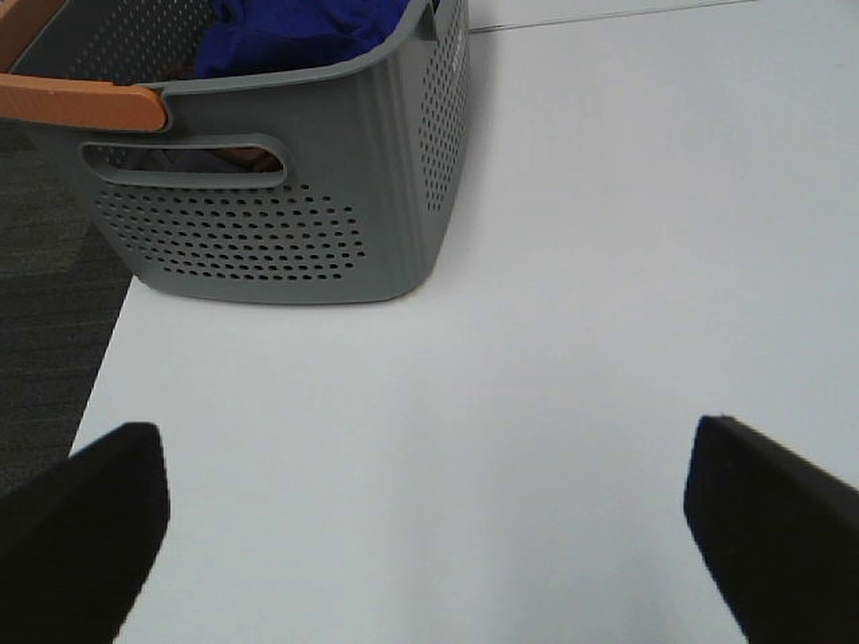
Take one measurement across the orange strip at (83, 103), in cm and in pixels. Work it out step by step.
Real size ≈ 2.4 cm
Opposite edges: (81, 126), (85, 81)
Size in the image = sqrt((85 - 81)^2 + (126 - 81)^2) = 45 px
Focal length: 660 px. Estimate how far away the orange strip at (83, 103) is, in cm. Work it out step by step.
Distance from the camera = focal length * real size / size in the image = 660 * 2.4 / 45 = 35.2 cm
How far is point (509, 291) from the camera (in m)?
0.464
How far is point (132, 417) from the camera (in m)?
0.435
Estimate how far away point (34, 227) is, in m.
1.702
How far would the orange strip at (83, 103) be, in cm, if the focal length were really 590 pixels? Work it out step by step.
Distance from the camera = focal length * real size / size in the image = 590 * 2.4 / 45 = 31.5 cm
